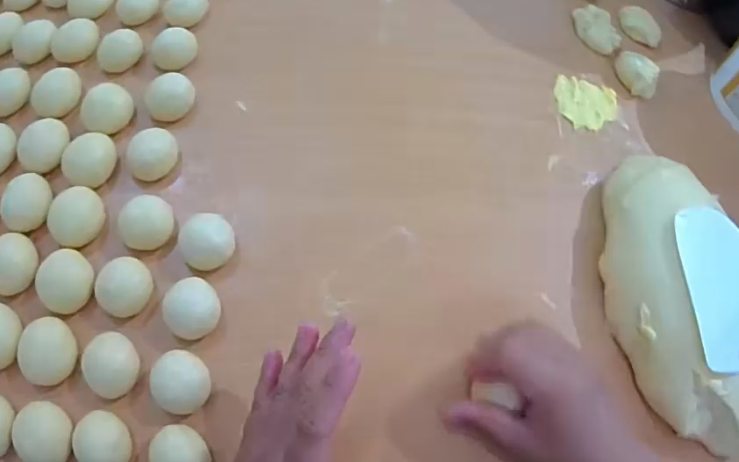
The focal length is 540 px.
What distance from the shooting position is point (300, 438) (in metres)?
0.236

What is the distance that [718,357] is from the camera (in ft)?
0.986

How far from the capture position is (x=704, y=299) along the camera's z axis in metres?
0.314

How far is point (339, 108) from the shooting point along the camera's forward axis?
0.414 metres

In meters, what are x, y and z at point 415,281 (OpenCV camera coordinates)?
(0.031, 0.034, 0.361)

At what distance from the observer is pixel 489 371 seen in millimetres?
297

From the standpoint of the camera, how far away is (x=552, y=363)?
0.282 m

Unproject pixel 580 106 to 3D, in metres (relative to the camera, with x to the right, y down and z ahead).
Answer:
(0.182, -0.114, 0.440)

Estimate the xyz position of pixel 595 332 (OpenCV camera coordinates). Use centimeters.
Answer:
(16.1, 6.9, 35.6)

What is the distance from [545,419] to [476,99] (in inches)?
10.33

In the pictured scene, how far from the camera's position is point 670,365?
0.314 meters

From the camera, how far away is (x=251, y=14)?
1.491 feet

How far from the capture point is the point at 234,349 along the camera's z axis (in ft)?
1.091
